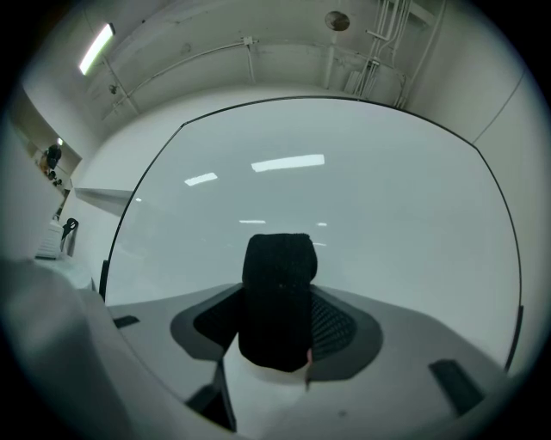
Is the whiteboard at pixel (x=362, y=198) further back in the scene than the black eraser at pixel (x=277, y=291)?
yes
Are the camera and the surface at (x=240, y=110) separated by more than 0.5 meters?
no
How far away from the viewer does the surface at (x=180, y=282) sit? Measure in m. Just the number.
0.134
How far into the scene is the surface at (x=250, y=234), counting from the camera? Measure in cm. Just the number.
14.4
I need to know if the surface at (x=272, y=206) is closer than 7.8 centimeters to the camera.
no
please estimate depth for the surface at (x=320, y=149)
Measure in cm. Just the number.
18.1
